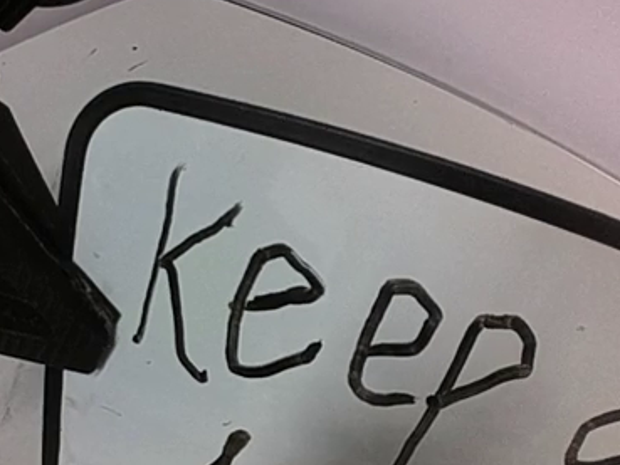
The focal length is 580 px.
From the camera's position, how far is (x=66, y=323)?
133mm

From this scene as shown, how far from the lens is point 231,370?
0.134 meters

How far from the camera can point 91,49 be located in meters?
0.569

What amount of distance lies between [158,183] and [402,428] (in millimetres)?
79

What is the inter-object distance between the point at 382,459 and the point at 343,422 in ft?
0.044

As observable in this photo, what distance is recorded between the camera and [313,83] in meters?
0.552

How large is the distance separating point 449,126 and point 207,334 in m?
0.439

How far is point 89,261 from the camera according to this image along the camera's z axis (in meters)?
0.136

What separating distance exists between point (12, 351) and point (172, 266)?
0.168 feet

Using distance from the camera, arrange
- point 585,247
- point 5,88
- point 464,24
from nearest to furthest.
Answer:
point 585,247 → point 5,88 → point 464,24

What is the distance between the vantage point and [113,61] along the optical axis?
1.802 feet

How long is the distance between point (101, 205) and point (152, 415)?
57mm

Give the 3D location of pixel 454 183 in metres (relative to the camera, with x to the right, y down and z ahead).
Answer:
(0.029, -0.010, 0.112)

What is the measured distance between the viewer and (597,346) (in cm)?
11.2

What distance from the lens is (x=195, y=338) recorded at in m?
0.134

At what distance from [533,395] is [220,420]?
7.5cm

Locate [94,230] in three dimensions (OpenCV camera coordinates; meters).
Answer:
(-0.052, -0.001, 0.134)

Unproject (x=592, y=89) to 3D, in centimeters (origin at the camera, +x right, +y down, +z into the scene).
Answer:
(28.1, -14.3, 52.1)

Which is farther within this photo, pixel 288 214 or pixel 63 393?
pixel 63 393

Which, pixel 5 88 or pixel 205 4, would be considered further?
pixel 205 4

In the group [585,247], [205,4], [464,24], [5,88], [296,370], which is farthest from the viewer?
[205,4]

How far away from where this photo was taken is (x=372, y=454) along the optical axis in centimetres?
13.0

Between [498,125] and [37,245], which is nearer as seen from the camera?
[37,245]
